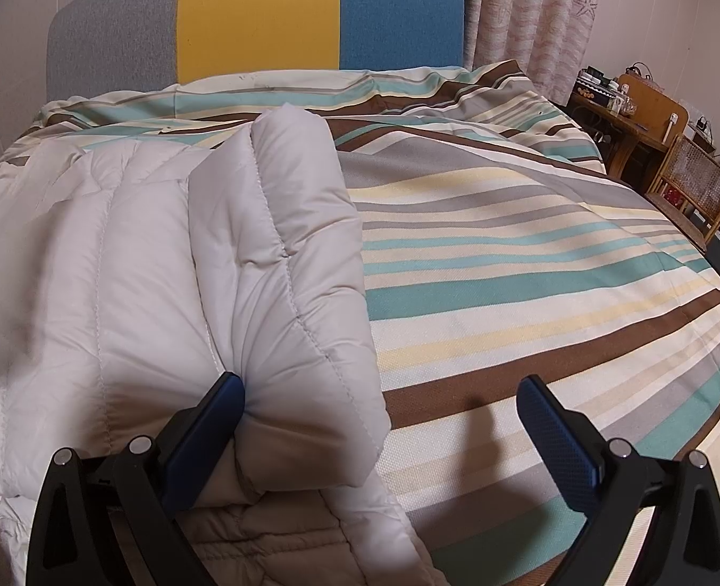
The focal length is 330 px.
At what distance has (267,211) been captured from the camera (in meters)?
0.119

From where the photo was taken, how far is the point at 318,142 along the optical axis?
130 millimetres

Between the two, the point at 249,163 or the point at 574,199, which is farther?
the point at 574,199

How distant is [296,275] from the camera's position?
0.109m

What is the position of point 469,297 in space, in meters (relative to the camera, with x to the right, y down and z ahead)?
(0.056, 0.002, 0.161)

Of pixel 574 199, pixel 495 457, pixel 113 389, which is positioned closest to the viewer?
pixel 113 389

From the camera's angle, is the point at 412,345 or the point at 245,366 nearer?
the point at 245,366

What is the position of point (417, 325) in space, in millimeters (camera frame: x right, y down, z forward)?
(26, 15, 148)

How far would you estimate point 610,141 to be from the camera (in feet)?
3.324

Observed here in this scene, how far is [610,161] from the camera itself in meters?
1.010

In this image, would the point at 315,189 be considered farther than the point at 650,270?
No

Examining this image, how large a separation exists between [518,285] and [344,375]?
0.125 metres

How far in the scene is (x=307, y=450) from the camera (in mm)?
85

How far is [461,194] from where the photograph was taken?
8.14 inches

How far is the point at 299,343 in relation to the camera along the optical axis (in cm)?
9.8

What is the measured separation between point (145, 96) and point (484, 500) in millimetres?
804

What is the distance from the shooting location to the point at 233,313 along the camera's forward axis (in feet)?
0.366

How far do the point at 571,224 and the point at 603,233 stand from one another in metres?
0.034

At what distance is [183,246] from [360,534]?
0.423ft

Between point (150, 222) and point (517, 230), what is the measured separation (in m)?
0.217

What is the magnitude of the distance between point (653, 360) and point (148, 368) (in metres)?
0.258

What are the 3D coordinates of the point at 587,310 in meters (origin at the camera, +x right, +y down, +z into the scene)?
(0.137, 0.011, 0.163)

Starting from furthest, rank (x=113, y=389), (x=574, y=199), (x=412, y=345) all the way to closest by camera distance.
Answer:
(x=574, y=199) → (x=412, y=345) → (x=113, y=389)
